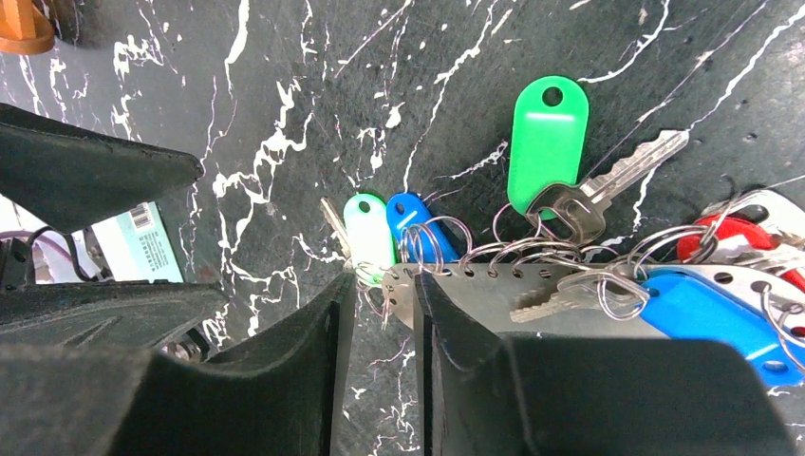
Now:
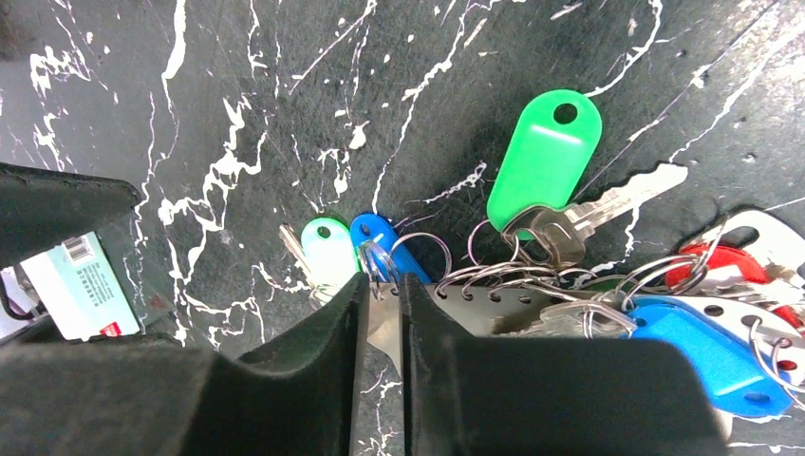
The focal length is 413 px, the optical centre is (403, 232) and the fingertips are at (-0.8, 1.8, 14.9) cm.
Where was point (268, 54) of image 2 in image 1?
[318, 41]
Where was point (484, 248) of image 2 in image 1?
[503, 222]
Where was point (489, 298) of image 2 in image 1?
[512, 274]
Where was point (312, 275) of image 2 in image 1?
[349, 247]
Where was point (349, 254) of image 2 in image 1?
[385, 228]
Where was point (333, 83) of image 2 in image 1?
[374, 67]
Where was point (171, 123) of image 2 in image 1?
[230, 104]
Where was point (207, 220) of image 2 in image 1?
[255, 193]
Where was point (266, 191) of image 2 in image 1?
[309, 166]
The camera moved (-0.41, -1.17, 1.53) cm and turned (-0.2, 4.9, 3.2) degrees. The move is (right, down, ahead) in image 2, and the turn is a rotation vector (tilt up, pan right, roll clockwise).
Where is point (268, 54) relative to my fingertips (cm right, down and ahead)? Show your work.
In image 1: (318, 41)
Lens distortion: small
Corrected for the turn = (318, 41) rotated by (0.2, -4.9, -3.2) degrees = (269, 41)
Parallax in y = 41 - 54 = -13 px
Pixels from centre = 41 - 232 = -191 px
Depth = (focal length × move down - pixels from centre × move ahead) / parallax = (413 × (-1.17) - (-191) × 1.53) / (-13) = (-483.21 - (-292.23)) / (-13) = -190.98 / (-13) = 14.7 cm
Right of the camera = (x - centre x) × depth / focal length = (268 - 403) × 14.7 / 413 = -4.8 cm
Down from the camera = (y - centre y) × depth / focal length = (54 - 232) × 14.7 / 413 = -6.3 cm
Offset = (right, down, depth) - fingertips = (-4.8, -6.3, 14.7) - (-0.8, 1.8, 14.9) = (-4.0, -8.1, -0.2) cm
Is that point where the fingertips would close? no
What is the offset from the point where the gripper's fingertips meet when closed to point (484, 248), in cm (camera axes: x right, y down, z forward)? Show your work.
In image 1: (503, 222)
Lens distortion: small
Corrected for the turn = (503, 222) rotated by (0.2, -4.9, -3.2) degrees = (466, 216)
Parallax in y = 216 - 248 = -32 px
Pixels from centre = 216 - 232 = -16 px
Depth = (focal length × move down - pixels from centre × move ahead) / parallax = (413 × (-1.17) - (-16) × 1.53) / (-32) = (-483.21 - (-24.48)) / (-32) = -458.73 / (-32) = 14.3 cm
Right of the camera = (x - centre x) × depth / focal length = (484 - 403) × 14.3 / 413 = 2.8 cm
Down from the camera = (y - centre y) × depth / focal length = (248 - 232) × 14.3 / 413 = 0.6 cm
Offset = (right, down, depth) - fingertips = (2.8, 0.6, 14.3) - (-0.8, 1.8, 14.9) = (3.6, -1.2, -0.6) cm
Is that point where the fingertips would close? maybe
